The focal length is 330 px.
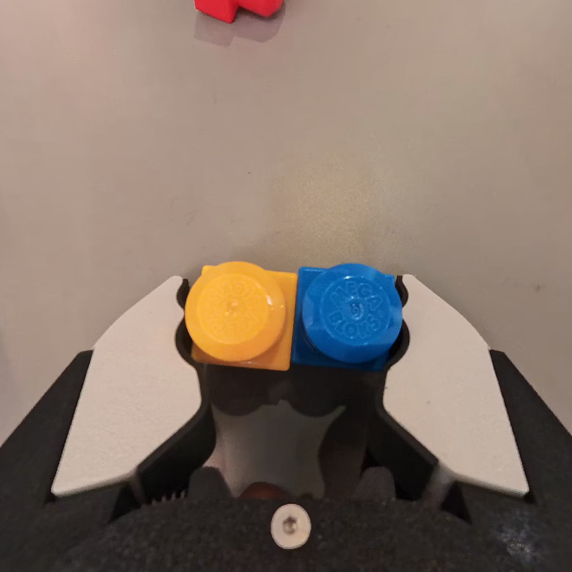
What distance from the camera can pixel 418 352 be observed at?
8.5cm

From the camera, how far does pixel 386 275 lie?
0.09 m

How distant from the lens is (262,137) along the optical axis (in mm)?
158

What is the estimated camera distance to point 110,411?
0.07 meters

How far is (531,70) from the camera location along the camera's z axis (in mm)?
160

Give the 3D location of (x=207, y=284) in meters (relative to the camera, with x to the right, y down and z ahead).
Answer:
(-0.020, 0.000, 0.087)

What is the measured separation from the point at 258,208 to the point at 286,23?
3.89 inches

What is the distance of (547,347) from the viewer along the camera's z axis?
0.442 ft

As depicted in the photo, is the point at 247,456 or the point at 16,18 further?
the point at 16,18

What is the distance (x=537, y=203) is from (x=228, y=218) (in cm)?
14.1

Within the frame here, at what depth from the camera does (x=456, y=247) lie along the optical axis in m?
0.14

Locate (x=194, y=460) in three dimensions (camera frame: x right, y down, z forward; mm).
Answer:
(-20, 38, 71)

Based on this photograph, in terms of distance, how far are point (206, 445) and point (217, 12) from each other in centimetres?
19.3

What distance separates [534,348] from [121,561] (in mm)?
157

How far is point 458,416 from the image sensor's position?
68 mm

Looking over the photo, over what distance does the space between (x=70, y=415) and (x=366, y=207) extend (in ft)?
0.43

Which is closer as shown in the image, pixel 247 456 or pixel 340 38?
pixel 247 456

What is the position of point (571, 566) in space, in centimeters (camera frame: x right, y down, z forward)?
(4.2, 4.1, 4.5)

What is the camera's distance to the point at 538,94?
157 millimetres
